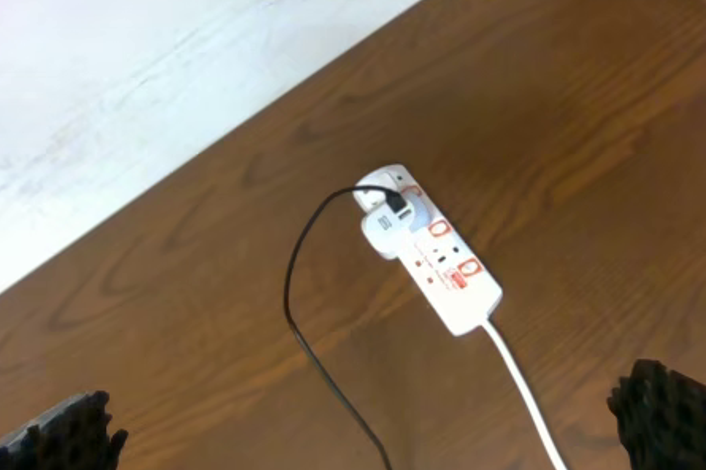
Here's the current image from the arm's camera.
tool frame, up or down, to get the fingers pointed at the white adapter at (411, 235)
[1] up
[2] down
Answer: 2
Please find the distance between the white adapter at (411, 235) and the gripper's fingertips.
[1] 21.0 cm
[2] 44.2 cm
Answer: 2
